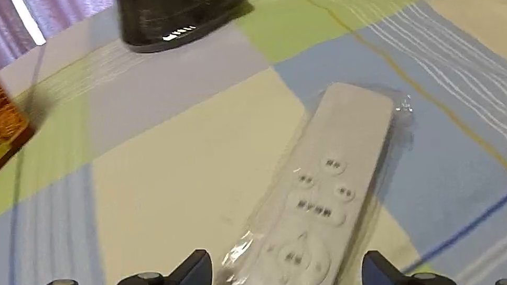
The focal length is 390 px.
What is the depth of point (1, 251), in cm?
20.8
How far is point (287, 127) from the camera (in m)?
0.232
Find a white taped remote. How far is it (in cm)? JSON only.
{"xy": [307, 220], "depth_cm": 17.1}
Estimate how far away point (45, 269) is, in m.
0.195
